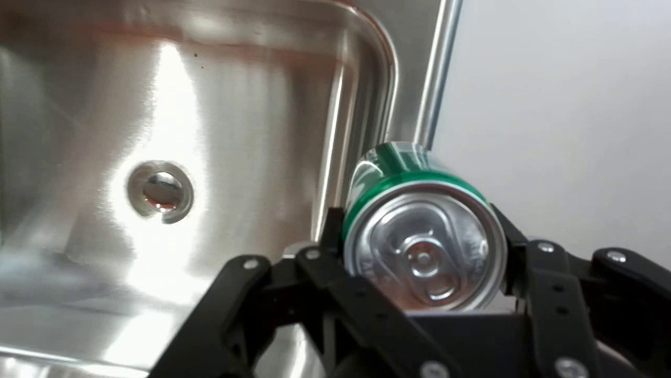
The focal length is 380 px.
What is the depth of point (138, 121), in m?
0.38
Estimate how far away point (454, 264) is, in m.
0.14
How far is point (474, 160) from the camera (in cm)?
26.1
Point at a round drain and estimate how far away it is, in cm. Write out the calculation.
Location: (159, 184)
Edge pixels: (129, 181), (192, 200)
Size in pixels = √((192 - 129)² + (200 - 181)²) = 66 px
Real size ≈ 6.7 cm
Depth = focal length × real size / size in pixels = 380 × 6.7 / 66 = 38.6 cm
